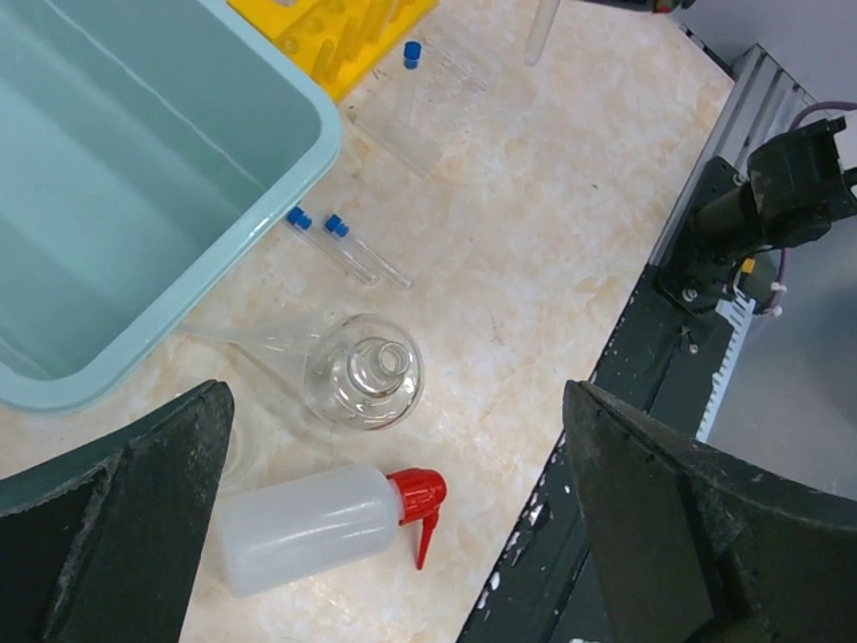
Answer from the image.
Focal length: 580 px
> Which way should the camera turn, right or left, for the squeeze bottle seen at (x=296, y=528) to leave the frame before whatever is at the centre of the current view does?
right
> After the wrist spins the camera 180 degrees about its viewing axis, where does the squeeze bottle seen at (x=296, y=528) appear, right or left?
right
